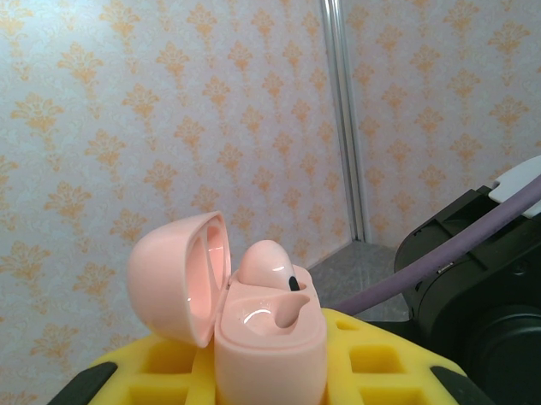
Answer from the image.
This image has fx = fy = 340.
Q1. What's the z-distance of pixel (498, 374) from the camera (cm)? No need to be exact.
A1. Looks like 12 cm.

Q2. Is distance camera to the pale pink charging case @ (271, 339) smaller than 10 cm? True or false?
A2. true

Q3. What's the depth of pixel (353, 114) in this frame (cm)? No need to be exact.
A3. Looks like 83 cm.

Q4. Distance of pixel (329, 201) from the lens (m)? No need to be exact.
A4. About 0.85 m from the camera.

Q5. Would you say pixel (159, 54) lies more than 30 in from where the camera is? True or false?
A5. false

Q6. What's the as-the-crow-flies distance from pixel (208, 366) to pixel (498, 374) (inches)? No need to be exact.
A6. Just about 4 in.

